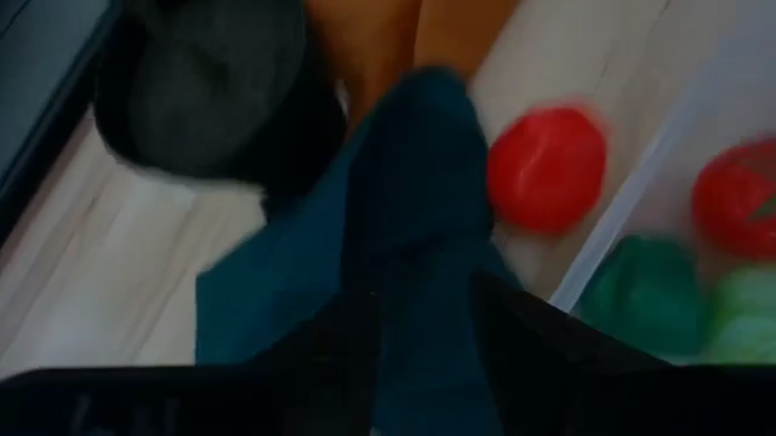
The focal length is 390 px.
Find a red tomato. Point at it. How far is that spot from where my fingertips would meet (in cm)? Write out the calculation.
Where the fingertips would meet: at (427, 291), depth ~ 11.0 cm
Red tomato: at (548, 151), depth ~ 17.5 cm
Ahead = object depth - fingertip depth = 17.5 - 11.0 = 6.5 cm
Right of the fingertips ~ 6.0 cm
Down from the fingertips ~ -5.0 cm
Total distance = sqrt(ahead**2 + right**2 + down**2) = sqrt(6.5**2 + 6.0**2 + (-5.0)**2) = 10.2 cm
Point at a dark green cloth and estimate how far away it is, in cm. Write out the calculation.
Position in the image: (389, 225)
Opposite edges: (237, 247), (497, 253)
Span in the image = sqrt((497 - 237)**2 + (253 - 247)**2) = 260 px
Actual span ~ 15.4 cm
Distance from the camera = focal length * actual span / span in the image = 390 * 15.4 / 260 = 23.1 cm
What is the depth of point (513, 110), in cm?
23.8
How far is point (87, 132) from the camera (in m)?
0.337
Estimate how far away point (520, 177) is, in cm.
18.3
